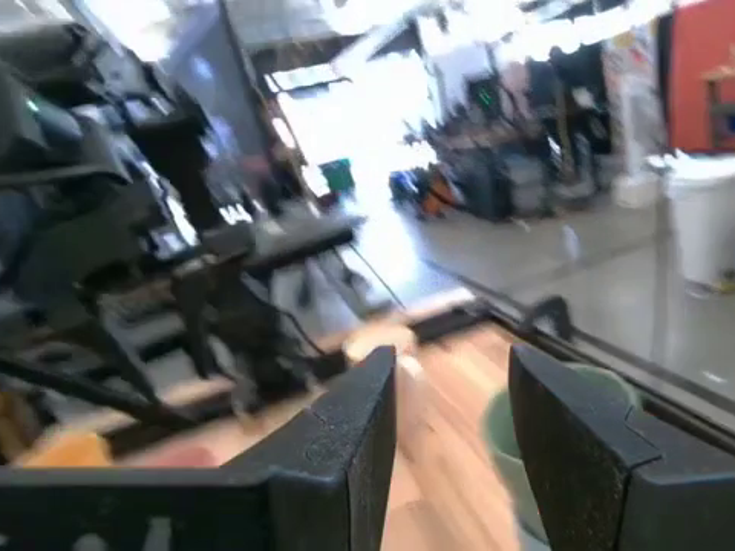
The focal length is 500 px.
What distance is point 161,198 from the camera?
13.26 inches

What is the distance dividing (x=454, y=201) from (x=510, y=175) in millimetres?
744

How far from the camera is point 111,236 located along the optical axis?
315mm

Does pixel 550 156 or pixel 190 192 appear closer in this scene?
pixel 190 192

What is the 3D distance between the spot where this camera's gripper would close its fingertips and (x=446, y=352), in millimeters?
662

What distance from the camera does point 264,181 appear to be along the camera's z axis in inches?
44.60

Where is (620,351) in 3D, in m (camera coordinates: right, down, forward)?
(1.159, 0.346, 2.174)

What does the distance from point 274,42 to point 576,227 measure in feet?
10.873

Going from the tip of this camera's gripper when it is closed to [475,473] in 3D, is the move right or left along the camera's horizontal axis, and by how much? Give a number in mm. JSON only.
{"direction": "right", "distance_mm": 88}

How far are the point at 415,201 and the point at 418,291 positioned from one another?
2.008 meters

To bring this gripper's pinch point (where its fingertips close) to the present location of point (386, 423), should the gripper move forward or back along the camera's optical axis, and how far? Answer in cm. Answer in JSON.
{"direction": "back", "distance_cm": 2.1}

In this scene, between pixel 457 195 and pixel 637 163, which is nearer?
pixel 637 163

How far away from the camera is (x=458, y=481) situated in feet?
1.591

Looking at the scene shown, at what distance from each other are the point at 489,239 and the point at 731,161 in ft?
6.973

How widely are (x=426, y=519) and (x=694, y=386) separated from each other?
1.811 metres

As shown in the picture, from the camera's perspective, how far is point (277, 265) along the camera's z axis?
111.2cm

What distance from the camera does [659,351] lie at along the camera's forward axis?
6.850 feet

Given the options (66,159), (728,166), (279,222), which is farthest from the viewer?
(728,166)

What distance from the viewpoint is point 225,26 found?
1.113m

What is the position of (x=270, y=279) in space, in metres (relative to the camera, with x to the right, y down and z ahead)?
(-0.207, 0.008, 1.102)

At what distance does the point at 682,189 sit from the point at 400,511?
8.862ft

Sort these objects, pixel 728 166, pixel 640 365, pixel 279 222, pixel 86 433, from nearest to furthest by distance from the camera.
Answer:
pixel 86 433 → pixel 279 222 → pixel 640 365 → pixel 728 166

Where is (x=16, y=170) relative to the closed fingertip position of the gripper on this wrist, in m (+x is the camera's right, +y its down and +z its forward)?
(-0.217, -0.078, 0.190)

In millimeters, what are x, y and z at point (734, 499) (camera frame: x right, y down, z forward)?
(33, 20, 41)

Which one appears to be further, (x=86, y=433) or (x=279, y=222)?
(x=279, y=222)

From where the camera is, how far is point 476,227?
4.945 m

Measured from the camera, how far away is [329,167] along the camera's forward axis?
507.7 centimetres
